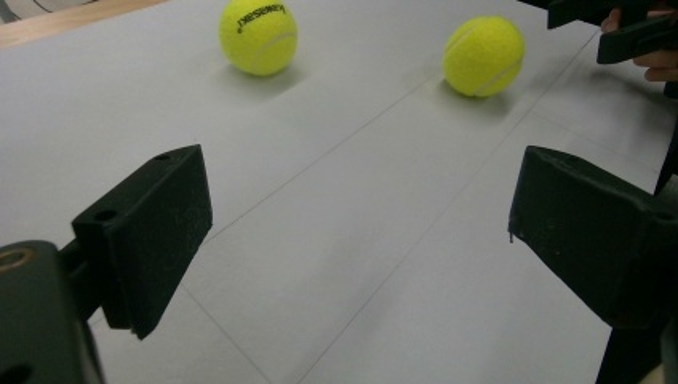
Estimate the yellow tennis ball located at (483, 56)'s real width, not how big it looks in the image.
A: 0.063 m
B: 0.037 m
A
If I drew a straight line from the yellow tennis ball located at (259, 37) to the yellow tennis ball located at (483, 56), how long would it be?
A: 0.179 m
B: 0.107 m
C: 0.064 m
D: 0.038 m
A
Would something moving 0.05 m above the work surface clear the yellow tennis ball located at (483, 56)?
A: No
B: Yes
A
